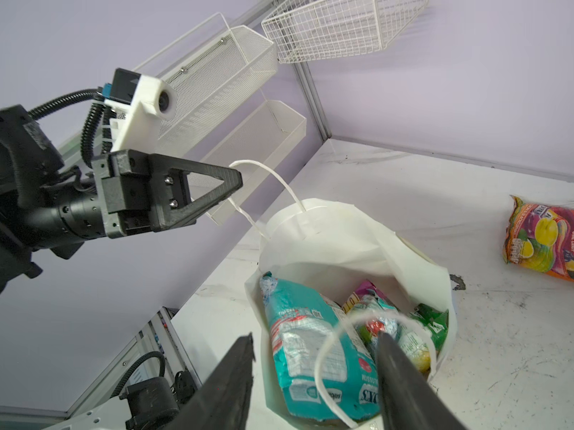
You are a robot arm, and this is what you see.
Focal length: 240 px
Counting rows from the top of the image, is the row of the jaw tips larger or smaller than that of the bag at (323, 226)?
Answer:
larger
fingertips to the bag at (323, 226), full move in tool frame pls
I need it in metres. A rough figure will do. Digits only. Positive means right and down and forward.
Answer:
(+0.02, +0.07, +0.21)
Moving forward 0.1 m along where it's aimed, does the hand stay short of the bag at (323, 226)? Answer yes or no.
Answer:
yes
